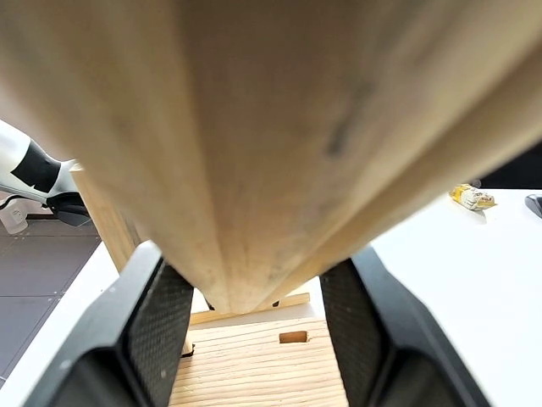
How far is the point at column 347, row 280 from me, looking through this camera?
Approx. 68 millimetres
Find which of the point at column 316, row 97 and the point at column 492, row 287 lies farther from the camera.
The point at column 492, row 287
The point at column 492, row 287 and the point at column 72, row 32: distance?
Approx. 559 millimetres
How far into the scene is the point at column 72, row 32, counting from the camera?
Approx. 44 millimetres
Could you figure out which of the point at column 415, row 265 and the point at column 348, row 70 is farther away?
The point at column 415, row 265
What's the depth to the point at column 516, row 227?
Approx. 560 millimetres
